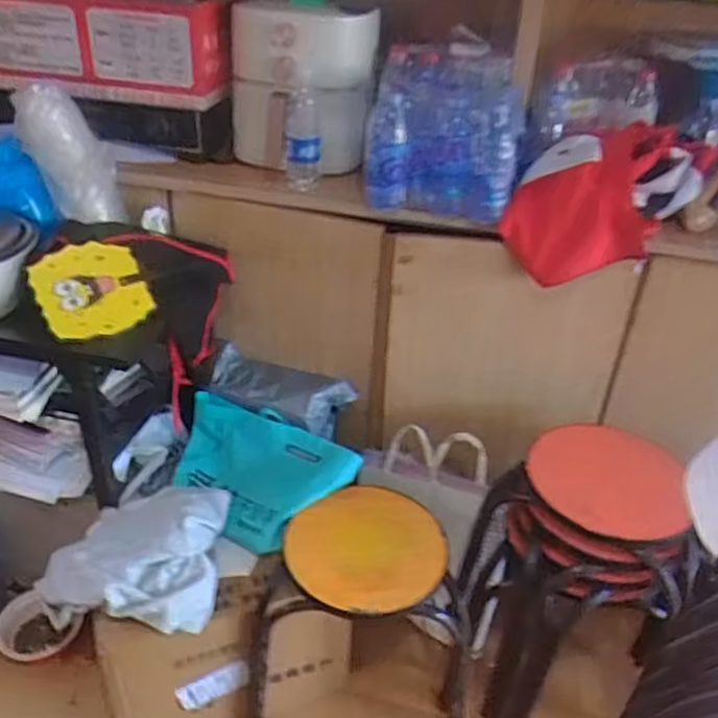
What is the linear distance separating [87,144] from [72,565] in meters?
0.709

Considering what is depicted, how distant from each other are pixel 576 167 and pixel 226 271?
63.3 centimetres

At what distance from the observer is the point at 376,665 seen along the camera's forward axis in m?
1.457

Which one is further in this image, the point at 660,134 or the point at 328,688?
the point at 328,688

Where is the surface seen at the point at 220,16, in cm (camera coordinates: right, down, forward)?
(-24.0, -59.5, 119.7)

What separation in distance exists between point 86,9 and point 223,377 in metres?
0.716

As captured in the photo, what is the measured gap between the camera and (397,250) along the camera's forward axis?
1162 mm

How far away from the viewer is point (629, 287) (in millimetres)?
1215

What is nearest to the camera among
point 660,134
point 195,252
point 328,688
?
point 660,134

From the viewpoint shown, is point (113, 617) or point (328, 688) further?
point (328, 688)

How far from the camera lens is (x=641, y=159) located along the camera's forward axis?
42.84 inches

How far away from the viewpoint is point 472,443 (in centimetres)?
130.6

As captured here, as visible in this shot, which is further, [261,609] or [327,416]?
[327,416]

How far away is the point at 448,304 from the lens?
1.218 metres

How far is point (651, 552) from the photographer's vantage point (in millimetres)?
1073

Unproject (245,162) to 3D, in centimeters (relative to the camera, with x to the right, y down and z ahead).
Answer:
(-22.2, -38.5, 135.1)

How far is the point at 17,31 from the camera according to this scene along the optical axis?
1.314 m

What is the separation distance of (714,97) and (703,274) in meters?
0.314

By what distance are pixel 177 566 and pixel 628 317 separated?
882 millimetres

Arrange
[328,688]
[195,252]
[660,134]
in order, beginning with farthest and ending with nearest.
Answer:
[328,688], [195,252], [660,134]

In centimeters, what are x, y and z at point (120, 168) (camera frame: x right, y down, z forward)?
(-45.5, -36.3, 131.7)

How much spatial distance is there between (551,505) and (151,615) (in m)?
0.660

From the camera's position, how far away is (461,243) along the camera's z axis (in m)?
1.159
